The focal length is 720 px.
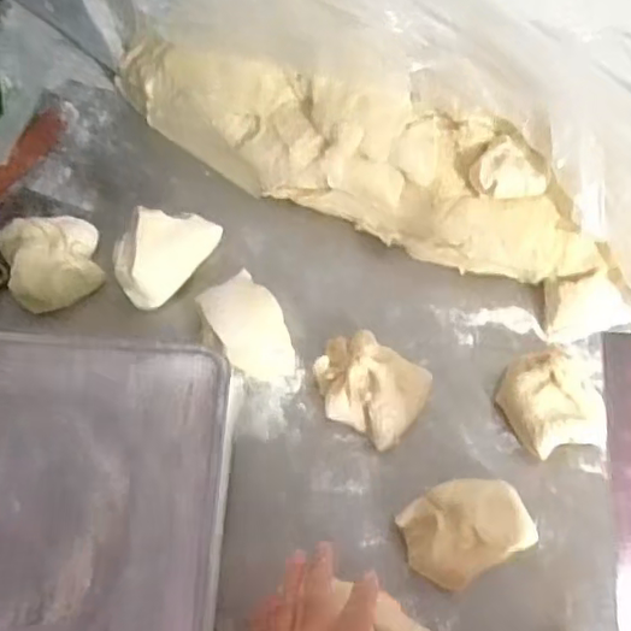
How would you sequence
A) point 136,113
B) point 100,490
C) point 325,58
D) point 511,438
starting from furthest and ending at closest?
point 136,113, point 325,58, point 511,438, point 100,490

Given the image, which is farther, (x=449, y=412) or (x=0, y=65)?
(x=0, y=65)

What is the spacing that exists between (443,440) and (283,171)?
0.940 feet

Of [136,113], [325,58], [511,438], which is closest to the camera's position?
[511,438]

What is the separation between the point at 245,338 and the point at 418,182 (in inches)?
8.22

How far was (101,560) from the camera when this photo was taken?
0.438 metres

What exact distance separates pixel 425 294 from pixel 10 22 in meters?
0.557

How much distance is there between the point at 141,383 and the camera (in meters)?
0.493

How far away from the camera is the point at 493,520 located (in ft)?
1.738

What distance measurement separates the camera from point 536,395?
0.584 m

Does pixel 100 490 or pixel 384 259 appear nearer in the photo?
pixel 100 490

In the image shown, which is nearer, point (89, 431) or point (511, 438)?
point (89, 431)

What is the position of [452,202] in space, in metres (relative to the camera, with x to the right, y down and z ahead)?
(0.122, -0.101, 0.639)

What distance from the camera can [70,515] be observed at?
449mm

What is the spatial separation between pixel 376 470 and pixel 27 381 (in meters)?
0.276

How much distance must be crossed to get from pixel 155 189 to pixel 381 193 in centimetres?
22.4

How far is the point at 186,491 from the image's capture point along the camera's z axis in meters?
0.456

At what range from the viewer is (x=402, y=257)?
672 millimetres

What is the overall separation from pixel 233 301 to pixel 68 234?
16.2cm

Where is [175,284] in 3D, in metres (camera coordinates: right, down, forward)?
(-0.125, -0.027, 0.639)

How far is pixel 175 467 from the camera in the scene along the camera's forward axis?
46.6 cm

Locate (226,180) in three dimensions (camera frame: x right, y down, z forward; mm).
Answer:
(-87, -134, 708)

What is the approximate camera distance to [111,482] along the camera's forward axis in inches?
18.16
